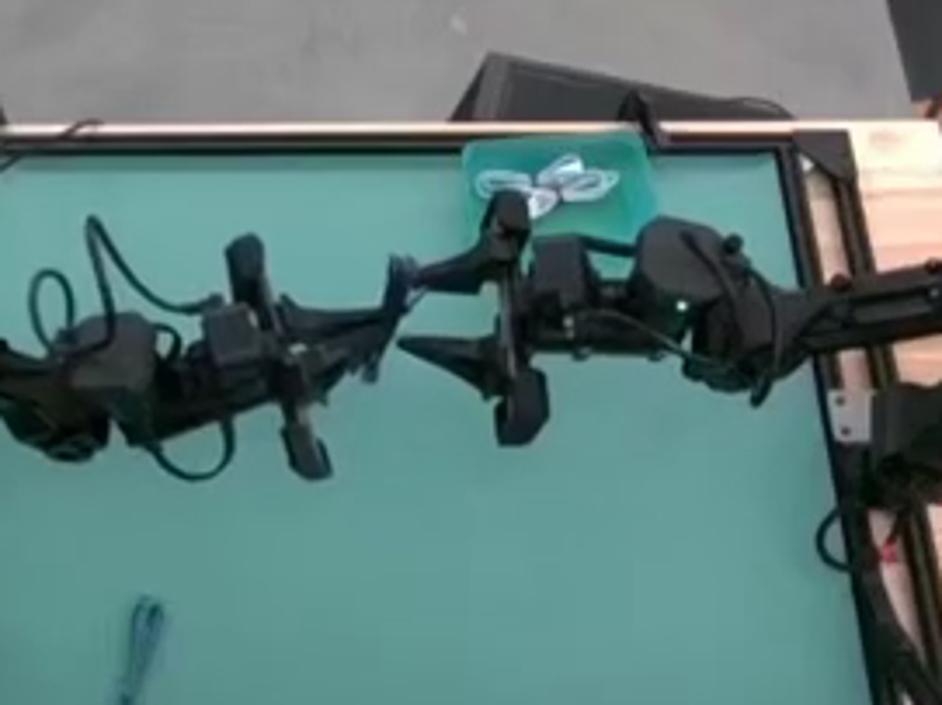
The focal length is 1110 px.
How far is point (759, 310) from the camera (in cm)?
79.6
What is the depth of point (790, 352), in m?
0.786
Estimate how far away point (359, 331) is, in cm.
81.2
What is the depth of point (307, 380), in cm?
78.8
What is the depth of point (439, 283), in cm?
80.8
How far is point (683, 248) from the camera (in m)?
0.729
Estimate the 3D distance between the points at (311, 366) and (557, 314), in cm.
17.9
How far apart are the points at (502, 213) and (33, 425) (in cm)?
37.4
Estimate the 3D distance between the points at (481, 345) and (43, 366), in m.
0.319
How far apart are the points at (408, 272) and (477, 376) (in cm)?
8.9
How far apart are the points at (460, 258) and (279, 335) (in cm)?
14.6
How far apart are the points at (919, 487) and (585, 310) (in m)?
0.406
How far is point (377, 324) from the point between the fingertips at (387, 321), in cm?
1.0
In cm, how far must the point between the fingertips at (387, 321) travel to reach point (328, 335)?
4.6
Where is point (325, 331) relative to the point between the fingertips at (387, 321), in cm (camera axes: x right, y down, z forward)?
-4.6, 0.8, 0.2
